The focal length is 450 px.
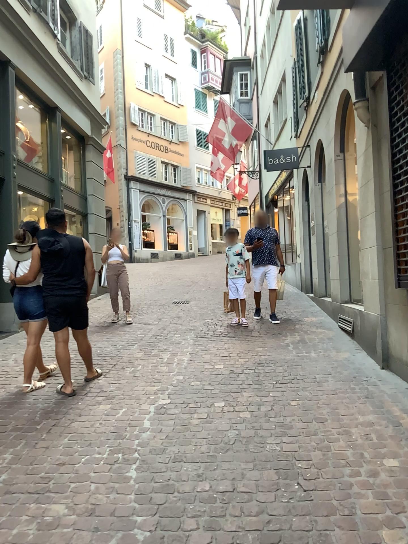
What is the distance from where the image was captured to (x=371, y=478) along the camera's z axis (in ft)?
7.74

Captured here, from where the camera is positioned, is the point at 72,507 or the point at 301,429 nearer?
the point at 72,507

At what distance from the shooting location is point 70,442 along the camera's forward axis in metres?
2.98

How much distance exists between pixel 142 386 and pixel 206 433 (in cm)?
118

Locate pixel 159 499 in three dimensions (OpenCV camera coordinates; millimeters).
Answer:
(-219, 1170, 2270)

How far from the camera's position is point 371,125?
4.22m

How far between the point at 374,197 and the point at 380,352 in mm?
1468

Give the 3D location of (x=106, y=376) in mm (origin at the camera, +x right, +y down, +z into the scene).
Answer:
(-938, 1066, 4383)

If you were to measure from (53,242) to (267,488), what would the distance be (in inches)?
106

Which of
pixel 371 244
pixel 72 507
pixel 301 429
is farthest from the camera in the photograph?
pixel 371 244

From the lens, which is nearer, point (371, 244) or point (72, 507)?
point (72, 507)

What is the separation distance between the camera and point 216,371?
4.36 meters

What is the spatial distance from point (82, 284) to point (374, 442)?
266 centimetres

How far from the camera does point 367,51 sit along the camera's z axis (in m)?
3.73

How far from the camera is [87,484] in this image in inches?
96.0

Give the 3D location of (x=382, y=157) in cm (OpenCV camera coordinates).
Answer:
(164, -99, 413)

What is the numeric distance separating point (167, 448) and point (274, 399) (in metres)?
1.07

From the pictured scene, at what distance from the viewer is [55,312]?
403cm

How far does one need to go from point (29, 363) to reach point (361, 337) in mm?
3327

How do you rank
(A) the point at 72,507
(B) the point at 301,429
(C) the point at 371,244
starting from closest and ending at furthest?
(A) the point at 72,507 → (B) the point at 301,429 → (C) the point at 371,244

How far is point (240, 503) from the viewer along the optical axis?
221 centimetres

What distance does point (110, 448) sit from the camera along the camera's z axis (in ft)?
9.36
